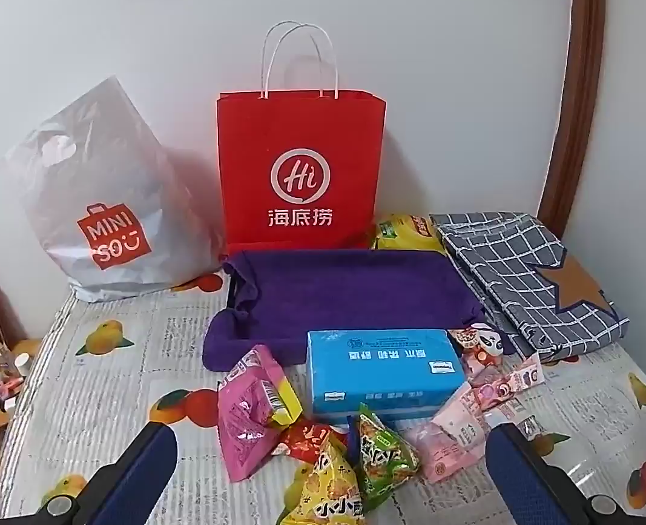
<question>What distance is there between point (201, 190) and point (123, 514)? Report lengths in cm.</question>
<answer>61.2 cm</answer>
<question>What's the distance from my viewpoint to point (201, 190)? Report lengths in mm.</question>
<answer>622 mm</answer>
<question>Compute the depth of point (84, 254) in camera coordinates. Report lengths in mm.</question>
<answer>462 mm</answer>
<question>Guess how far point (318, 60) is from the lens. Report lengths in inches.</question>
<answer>21.9 in</answer>
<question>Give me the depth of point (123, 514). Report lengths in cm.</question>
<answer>6.4 cm</answer>
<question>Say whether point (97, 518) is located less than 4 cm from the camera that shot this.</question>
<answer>no</answer>
